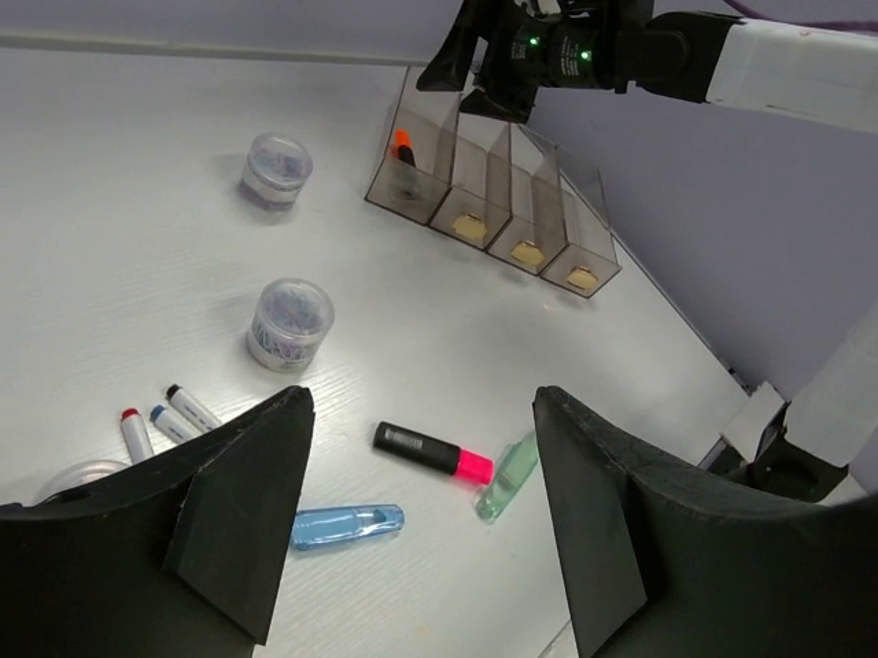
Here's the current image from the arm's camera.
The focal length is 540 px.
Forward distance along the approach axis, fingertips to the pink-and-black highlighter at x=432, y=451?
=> 5.0 inches.
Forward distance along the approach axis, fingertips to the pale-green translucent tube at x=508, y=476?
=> 4.9 inches.
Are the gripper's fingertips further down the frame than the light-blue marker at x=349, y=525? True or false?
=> False.
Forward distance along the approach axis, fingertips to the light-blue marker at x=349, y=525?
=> 2.2 inches.
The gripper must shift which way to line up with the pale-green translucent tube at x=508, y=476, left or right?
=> Right.
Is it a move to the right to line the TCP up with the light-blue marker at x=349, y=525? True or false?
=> False.
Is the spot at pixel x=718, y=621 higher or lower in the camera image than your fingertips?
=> Lower.
